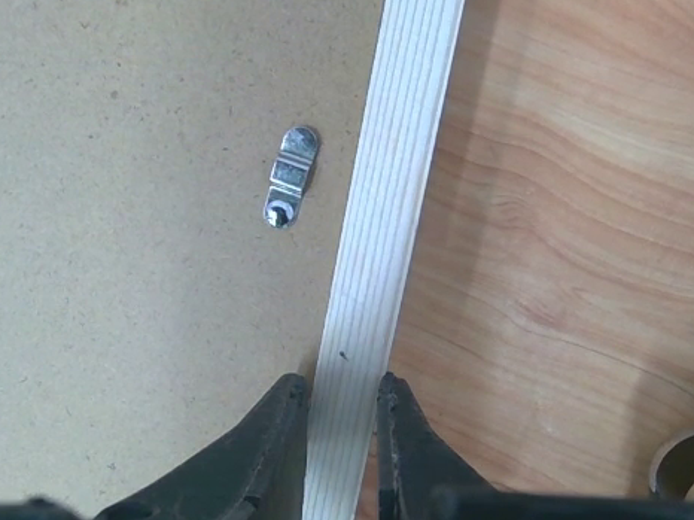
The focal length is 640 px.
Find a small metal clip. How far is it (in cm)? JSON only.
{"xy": [297, 155], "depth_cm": 14.0}
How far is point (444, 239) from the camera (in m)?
0.153
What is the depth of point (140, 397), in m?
0.159
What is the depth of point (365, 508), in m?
0.171
